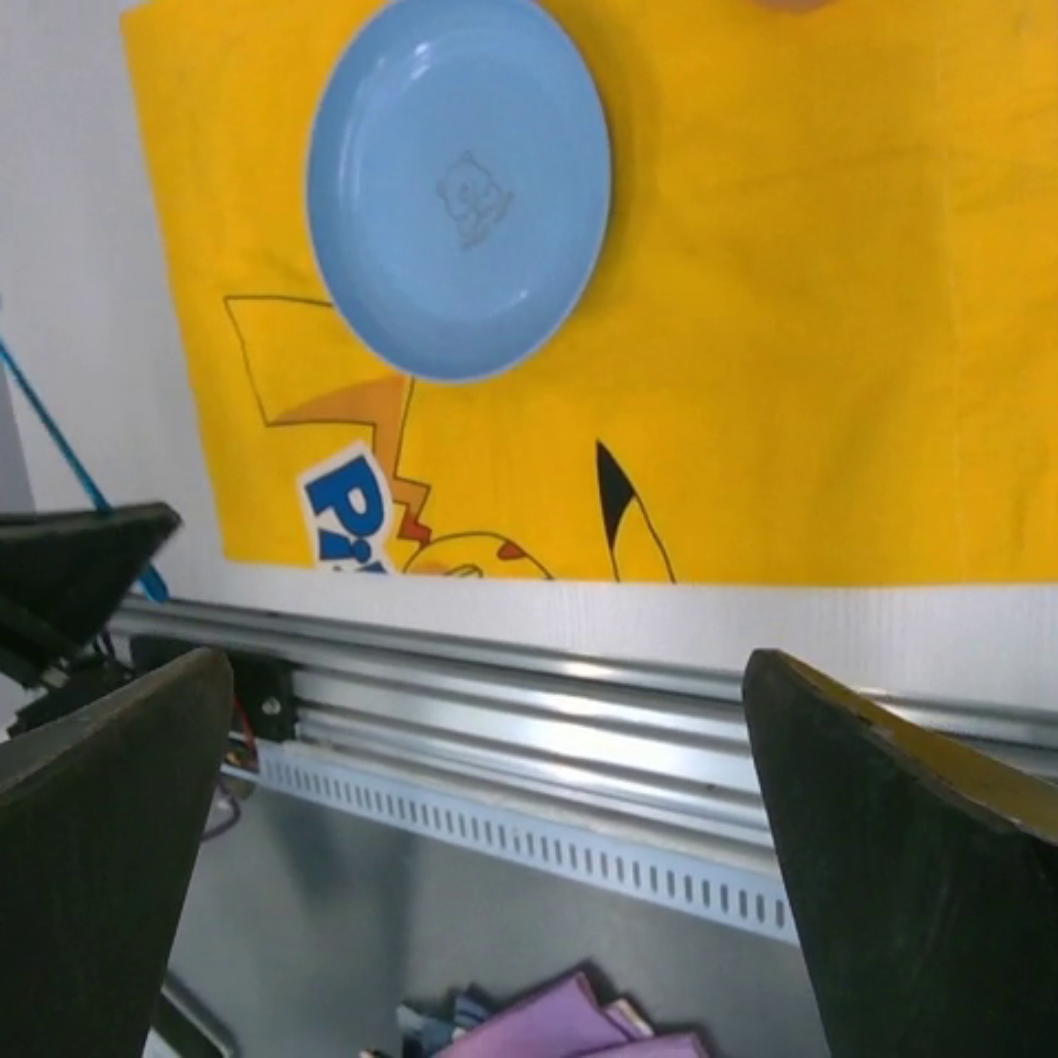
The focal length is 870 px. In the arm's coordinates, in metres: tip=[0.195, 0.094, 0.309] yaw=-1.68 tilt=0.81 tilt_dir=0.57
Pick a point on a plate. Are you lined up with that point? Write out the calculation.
Plate: at (459, 142)
Where the gripper would land if lowered straight down: (858, 434)
Offset right in the image ~ -0.221 m
Offset up in the image ~ 0.140 m
Image right, in the arm's axes = (cos(yaw), sin(yaw)) = (cos(-1.68), sin(-1.68)) = (-0.109, -0.994)
Image up, in the arm's axes = (-sin(yaw), cos(yaw)) = (0.994, -0.109)
Move = offset right * image right + offset up * image up = -0.221 * (-0.109, -0.994) + 0.140 * (0.994, -0.109) = (0.163, 0.204) m
Goal = tip + move = (0.195, 0.094) + (0.163, 0.204) = (0.358, 0.298) m
Length of the move = sqrt(0.163**2 + 0.204**2) = 0.261 m
Lined up (within 0.02 m)? 0.261 >= 0.02, so no
